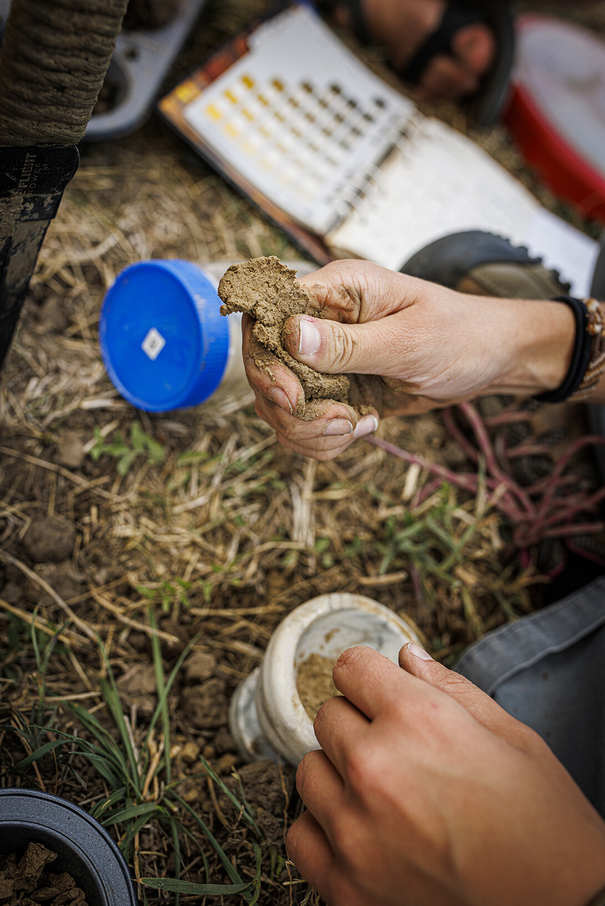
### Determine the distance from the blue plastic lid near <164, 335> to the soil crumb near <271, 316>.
Around 12.3 centimetres.

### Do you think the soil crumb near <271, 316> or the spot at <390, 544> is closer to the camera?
I'd say the soil crumb near <271, 316>.

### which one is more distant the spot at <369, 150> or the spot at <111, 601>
The spot at <369, 150> is further away.

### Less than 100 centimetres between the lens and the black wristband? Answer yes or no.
Yes.

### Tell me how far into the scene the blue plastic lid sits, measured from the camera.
Somewhere near 43.4 centimetres.

